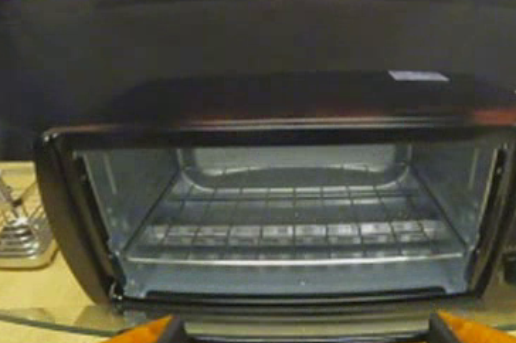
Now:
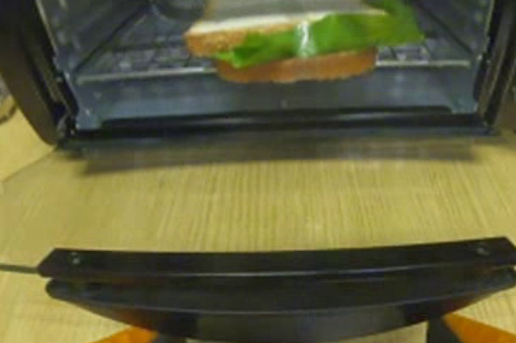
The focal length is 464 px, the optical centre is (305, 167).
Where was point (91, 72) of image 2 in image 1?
[138, 252]
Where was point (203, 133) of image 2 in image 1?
[235, 307]
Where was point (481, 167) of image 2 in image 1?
hidden
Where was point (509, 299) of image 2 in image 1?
out of view
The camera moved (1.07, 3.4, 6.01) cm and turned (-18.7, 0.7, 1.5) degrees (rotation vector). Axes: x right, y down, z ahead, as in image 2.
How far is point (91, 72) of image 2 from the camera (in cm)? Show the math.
In image 1: (138, 252)
Lens distortion: too large to triangulate
Estimated depth ≈ 30.0 cm
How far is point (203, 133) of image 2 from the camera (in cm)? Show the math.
In image 1: (235, 307)
Lens distortion: too large to triangulate
Estimated depth ≈ 29.2 cm
